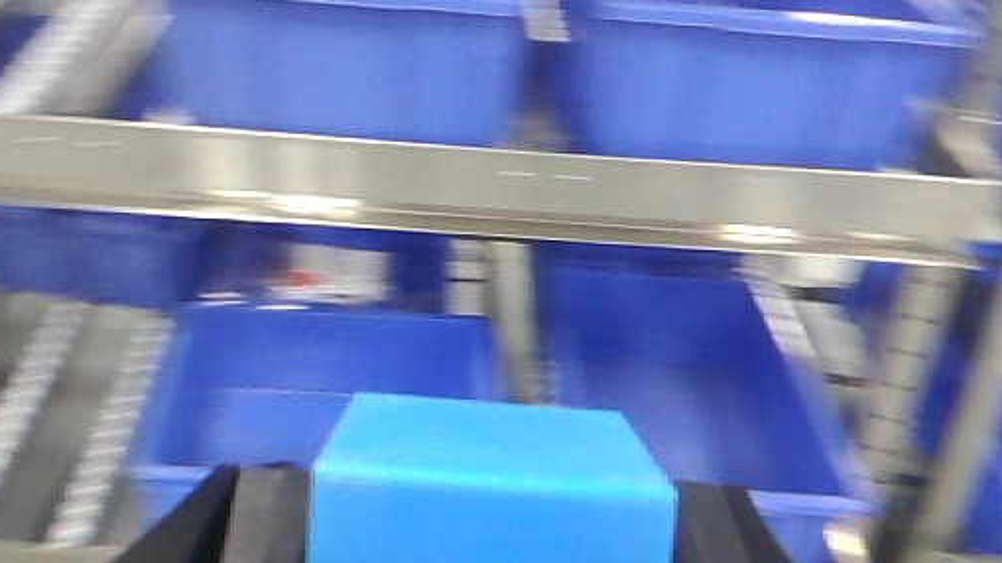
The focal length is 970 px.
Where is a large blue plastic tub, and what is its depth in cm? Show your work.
Pixel: (355, 20)
Edge pixels: (170, 24), (522, 24)
Size in pixels = 522 - 170 = 352 px
Physical size ~ 33.7 cm
Distance from the camera = focal length * physical size / size in pixels = 970 * 33.7 / 352 = 92.9 cm
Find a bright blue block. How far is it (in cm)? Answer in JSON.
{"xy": [491, 542], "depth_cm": 9.7}
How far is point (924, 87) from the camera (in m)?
0.976
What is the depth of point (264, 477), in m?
0.112
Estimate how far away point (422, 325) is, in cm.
125.0
